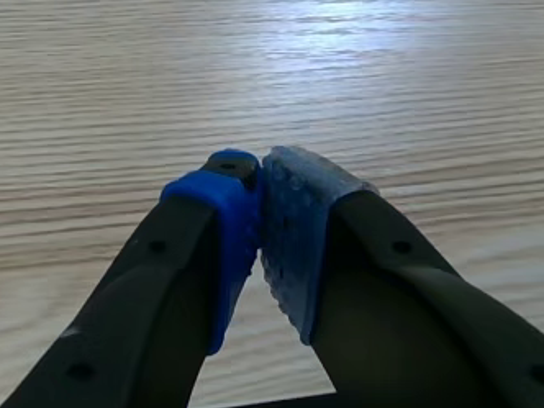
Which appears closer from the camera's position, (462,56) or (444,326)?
(444,326)

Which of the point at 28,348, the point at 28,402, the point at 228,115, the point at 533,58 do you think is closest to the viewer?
the point at 28,402

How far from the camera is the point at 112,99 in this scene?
6.37 inches

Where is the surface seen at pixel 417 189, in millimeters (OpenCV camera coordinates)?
(38, -4, 177)

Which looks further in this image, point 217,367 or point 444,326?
point 217,367

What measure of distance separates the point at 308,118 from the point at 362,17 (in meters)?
0.036

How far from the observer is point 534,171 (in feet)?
0.610

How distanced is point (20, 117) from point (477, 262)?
12.4 centimetres

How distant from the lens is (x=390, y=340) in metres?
0.107

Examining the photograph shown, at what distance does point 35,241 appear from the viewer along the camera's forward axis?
0.497 ft

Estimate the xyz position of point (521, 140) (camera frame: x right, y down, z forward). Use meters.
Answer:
(0.070, -0.018, 0.187)

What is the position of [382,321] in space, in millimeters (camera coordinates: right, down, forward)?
(18, 19, 109)

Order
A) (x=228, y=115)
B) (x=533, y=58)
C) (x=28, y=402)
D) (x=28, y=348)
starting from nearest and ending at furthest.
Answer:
(x=28, y=402), (x=28, y=348), (x=228, y=115), (x=533, y=58)

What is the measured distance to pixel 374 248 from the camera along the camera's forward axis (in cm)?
11.2

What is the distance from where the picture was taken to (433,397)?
0.319ft

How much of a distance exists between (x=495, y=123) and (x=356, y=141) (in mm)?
42

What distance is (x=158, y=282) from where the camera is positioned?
10.0 cm

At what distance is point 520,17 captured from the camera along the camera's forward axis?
19.5 cm

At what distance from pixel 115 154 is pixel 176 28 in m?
0.039

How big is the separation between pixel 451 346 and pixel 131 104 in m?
0.103

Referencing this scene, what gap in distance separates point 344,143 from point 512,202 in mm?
49

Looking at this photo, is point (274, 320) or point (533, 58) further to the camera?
point (533, 58)

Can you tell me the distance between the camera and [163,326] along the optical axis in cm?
9.5
